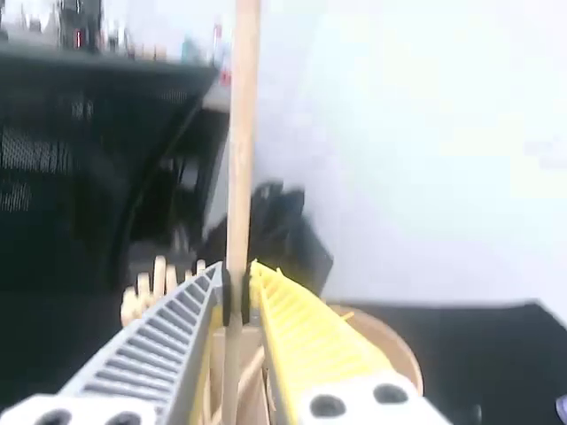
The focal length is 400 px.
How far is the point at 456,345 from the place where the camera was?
21.49 inches

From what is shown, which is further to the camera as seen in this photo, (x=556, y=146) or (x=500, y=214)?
(x=500, y=214)

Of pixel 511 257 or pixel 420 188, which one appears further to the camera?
pixel 420 188

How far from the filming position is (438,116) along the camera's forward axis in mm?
662

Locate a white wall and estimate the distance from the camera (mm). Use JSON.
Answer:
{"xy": [425, 133], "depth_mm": 682}

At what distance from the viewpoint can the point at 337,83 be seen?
811 mm

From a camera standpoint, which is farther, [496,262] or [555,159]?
[496,262]

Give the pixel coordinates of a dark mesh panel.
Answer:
[54, 168]

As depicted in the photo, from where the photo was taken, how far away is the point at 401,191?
0.731 m

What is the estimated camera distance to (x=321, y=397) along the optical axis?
76 mm

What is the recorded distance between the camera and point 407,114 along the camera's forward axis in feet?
2.303

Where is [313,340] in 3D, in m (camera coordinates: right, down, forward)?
(0.010, 0.032, 0.096)

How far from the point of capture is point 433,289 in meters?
0.708

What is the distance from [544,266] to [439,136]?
24.7 cm

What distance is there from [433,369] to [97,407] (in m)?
0.507

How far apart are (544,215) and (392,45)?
36.7cm

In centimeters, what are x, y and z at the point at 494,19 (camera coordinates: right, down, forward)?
(32.0, -27.0, 58.2)

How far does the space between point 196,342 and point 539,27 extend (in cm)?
64.8

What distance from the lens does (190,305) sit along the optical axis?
0.111 meters
